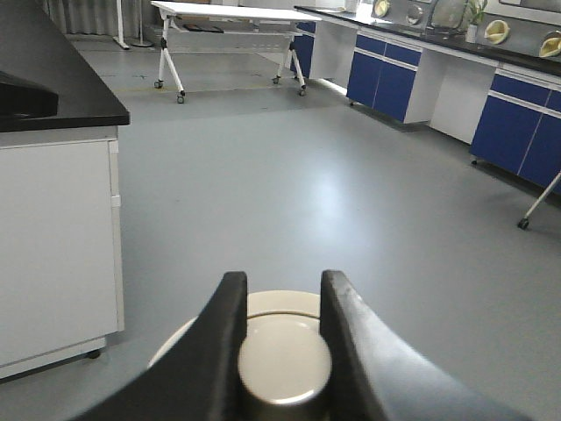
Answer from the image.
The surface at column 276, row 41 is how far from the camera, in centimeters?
426.4 cm

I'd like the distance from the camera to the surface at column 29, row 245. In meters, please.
1.056 m

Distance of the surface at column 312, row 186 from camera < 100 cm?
No

